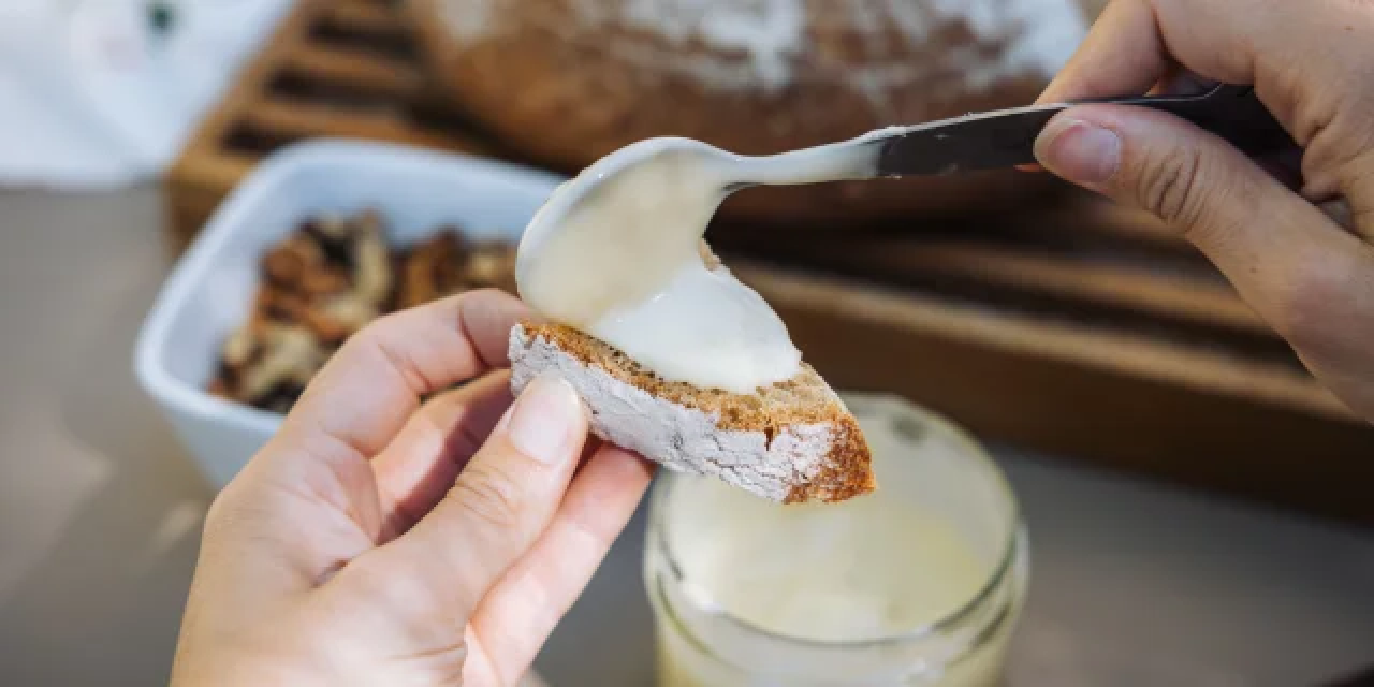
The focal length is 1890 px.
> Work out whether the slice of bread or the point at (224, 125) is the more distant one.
The point at (224, 125).
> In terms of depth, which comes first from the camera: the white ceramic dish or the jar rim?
The jar rim.
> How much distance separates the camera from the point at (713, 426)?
Approx. 0.374 meters.
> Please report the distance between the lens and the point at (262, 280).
Approx. 0.539 meters.
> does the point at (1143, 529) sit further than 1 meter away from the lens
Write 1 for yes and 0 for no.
0
